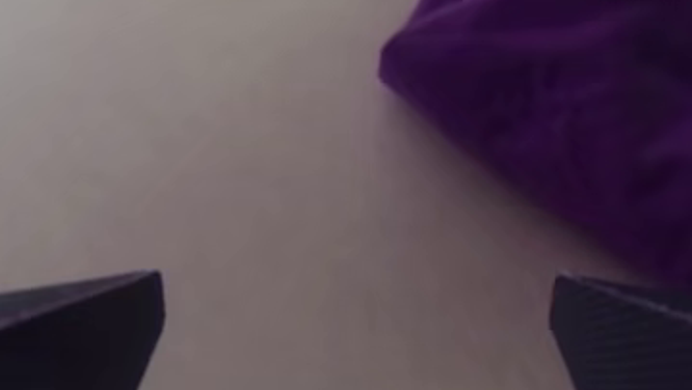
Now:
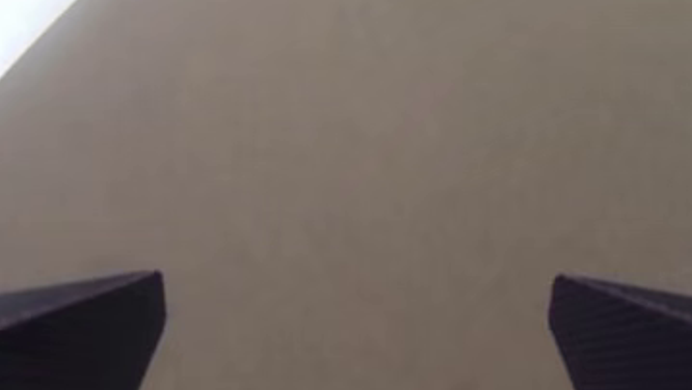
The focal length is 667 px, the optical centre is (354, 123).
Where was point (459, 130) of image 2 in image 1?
out of view
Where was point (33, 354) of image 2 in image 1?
on the gripper
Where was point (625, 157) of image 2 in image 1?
out of view
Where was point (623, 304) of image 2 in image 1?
on the gripper
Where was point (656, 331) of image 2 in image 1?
on the gripper
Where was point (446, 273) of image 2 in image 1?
out of view
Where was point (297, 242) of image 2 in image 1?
out of view
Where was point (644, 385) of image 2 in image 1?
on the gripper
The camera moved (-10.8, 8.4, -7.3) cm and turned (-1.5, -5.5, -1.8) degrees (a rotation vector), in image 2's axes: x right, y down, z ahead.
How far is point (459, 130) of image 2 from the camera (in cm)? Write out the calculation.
In image 1: out of view, so can't triangulate
Depth ≈ 28.9 cm
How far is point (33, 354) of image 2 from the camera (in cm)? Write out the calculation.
In image 1: it moves with the camera, so can't triangulate
Depth ≈ 6.9 cm
